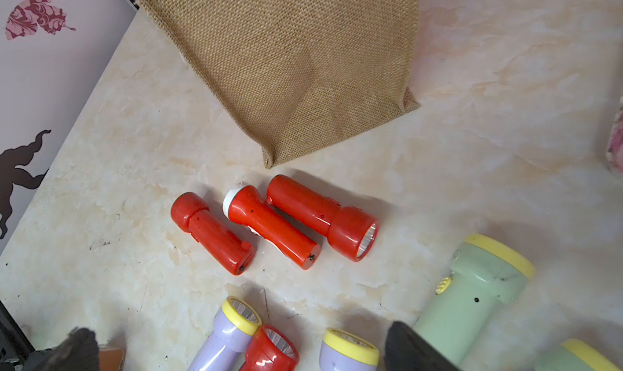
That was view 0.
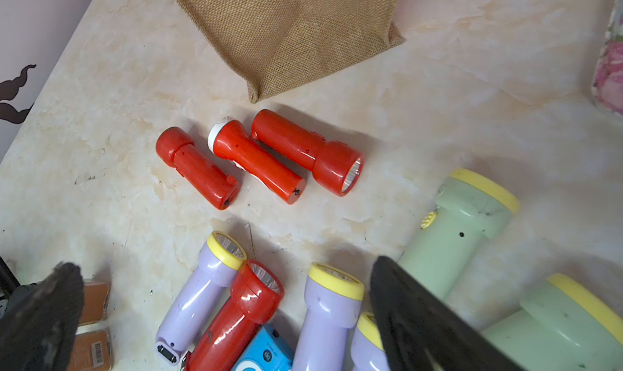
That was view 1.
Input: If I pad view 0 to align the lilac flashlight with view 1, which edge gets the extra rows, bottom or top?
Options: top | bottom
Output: bottom
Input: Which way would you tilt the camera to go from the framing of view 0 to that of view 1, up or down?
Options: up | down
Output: down
